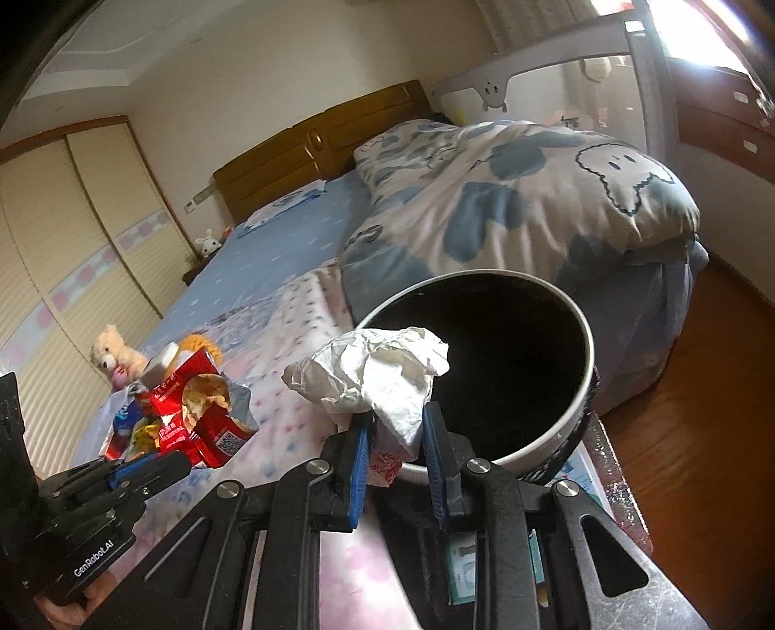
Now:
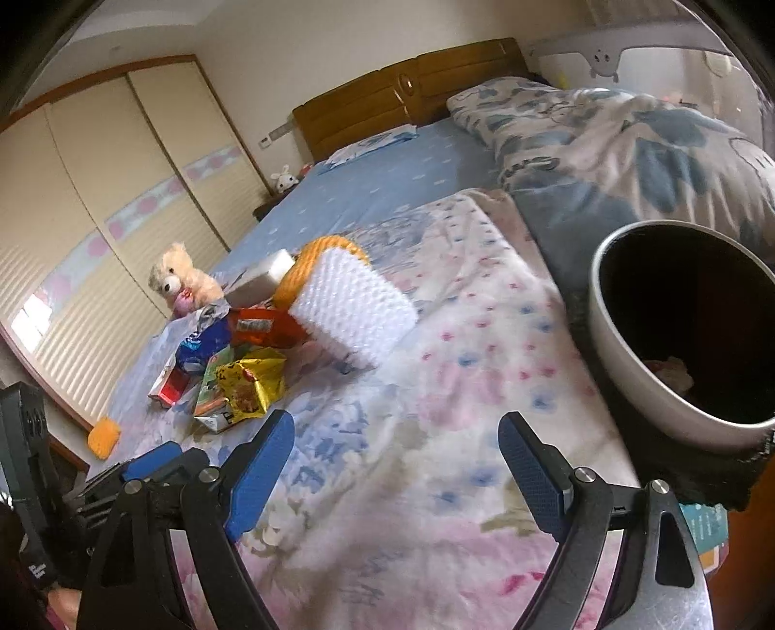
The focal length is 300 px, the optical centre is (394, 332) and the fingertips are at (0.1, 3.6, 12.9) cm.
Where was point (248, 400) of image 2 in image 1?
[152, 450]
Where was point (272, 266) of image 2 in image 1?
[164, 357]
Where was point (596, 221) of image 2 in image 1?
[393, 286]
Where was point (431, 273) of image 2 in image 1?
[264, 353]
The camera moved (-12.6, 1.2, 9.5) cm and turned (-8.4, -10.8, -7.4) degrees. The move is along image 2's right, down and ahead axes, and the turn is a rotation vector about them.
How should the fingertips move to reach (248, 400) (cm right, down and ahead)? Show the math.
Same point in image 1: (152, 450)
Lens distortion: too large to triangulate
Depth by eye ≈ 20.6 cm
Right of the camera ≈ -11.2 cm
Down from the camera ≈ 5.2 cm
From the fingertips = (right, down, depth) - fingertips = (-11.2, 5.2, 20.6) - (0.1, 3.6, 12.9) = (-11.3, 1.6, 7.7) cm
Would closing now pinch that exact spot? no
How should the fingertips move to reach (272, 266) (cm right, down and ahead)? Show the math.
Same point in image 1: (164, 357)
Lens distortion: too large to triangulate
Depth by eye ≈ 27.6 cm
Right of the camera ≈ -12.2 cm
Down from the camera ≈ -6.6 cm
From the fingertips = (right, down, depth) - fingertips = (-12.2, -6.6, 27.6) - (0.1, 3.6, 12.9) = (-12.3, -10.2, 14.7) cm
Would closing now pinch that exact spot? no
